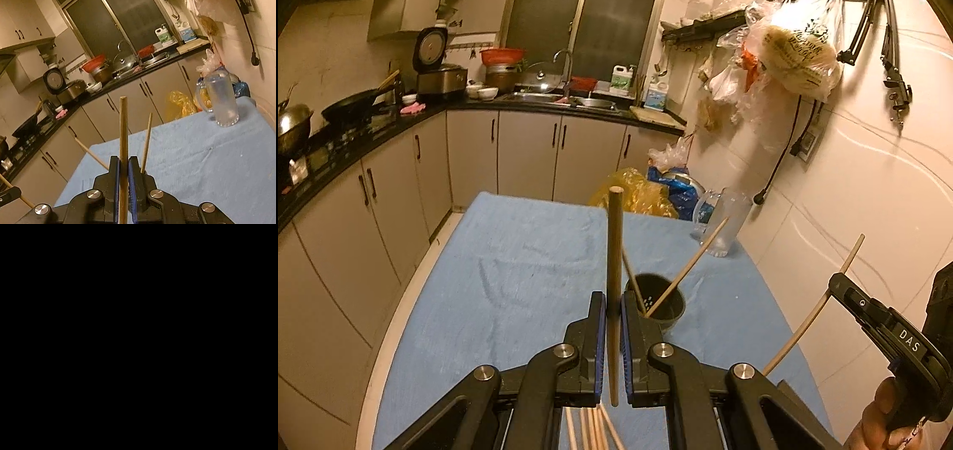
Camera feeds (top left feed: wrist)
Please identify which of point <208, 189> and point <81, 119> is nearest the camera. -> point <208, 189>
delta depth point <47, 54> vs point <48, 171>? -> 83.6 centimeters
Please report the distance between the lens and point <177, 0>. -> 144.6 centimeters
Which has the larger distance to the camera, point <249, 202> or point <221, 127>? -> point <221, 127>
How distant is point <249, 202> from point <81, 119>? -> 165.3 centimeters
